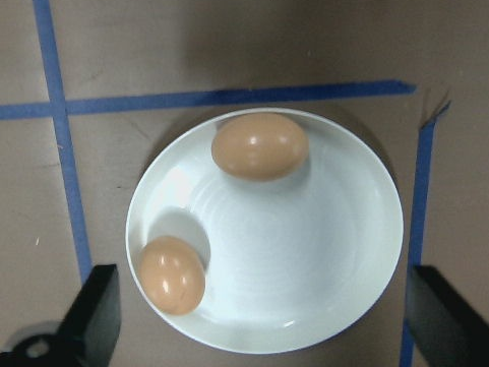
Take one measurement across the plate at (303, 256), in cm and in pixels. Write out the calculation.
True span ≈ 18.6 cm
Edge pixels: (125, 231), (403, 231)
Span in pixels = 403 - 125 = 278 px
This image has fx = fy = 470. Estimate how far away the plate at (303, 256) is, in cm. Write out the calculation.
Depth = focal length * true span / span in pixels = 470 * 18.6 / 278 = 31.4 cm
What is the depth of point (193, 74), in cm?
30.1
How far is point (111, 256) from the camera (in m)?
0.342
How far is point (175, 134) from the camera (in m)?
0.314
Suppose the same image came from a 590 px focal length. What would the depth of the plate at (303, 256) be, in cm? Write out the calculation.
Depth = focal length * true span / span in pixels = 590 * 18.6 / 278 = 39.5 cm
